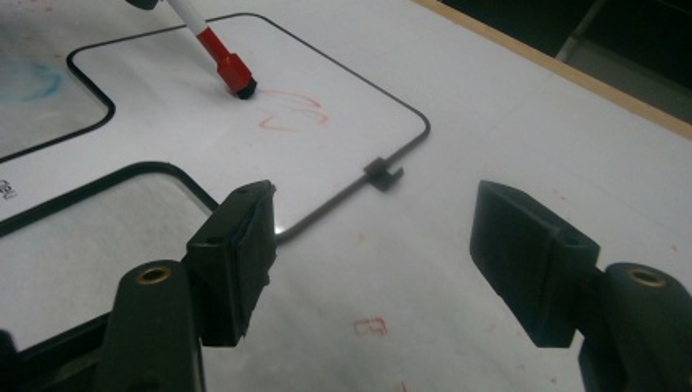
A straight line from the small black clip at x=384, y=173 to the spot at pixel x=443, y=351 would be 101 mm long.
Between the looping red scribble at x=296, y=110 and the spot at pixel x=261, y=356, the distance is 155 mm.
By my estimate, the looping red scribble at x=296, y=110 is 235 mm from the camera.
Measured from the camera, the spot at pixel x=227, y=162 is 193 mm away.
From the camera's viewpoint, the closer of the spot at pixel x=240, y=17 and the small black clip at x=384, y=173 is the small black clip at x=384, y=173.
The distance from the camera to the spot at pixel x=265, y=298 is 150 mm.
Seen from the camera, the spot at pixel x=261, y=356 lies at a depth of 134 mm.
